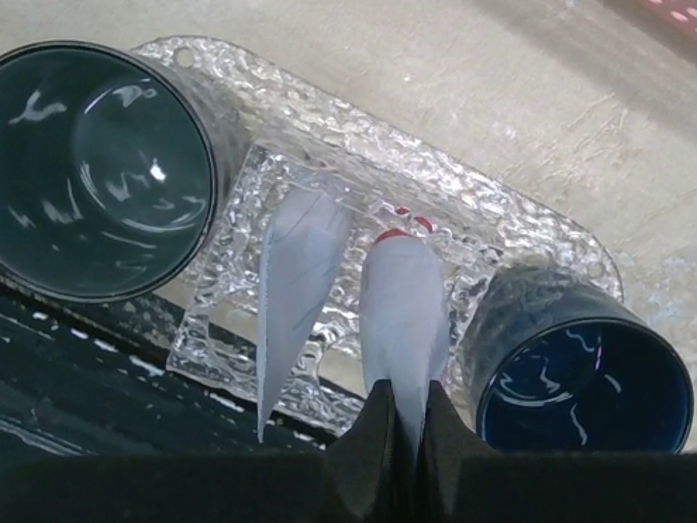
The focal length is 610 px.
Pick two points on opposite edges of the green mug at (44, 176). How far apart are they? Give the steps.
Physical span ≈ 8.5 cm
Edges: (14, 277), (86, 42)
Span in the image = sqrt((86 - 14)^2 + (277 - 42)^2) = 246 px
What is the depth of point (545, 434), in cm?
30.3
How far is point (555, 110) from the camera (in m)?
0.305
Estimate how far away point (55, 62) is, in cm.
20.7
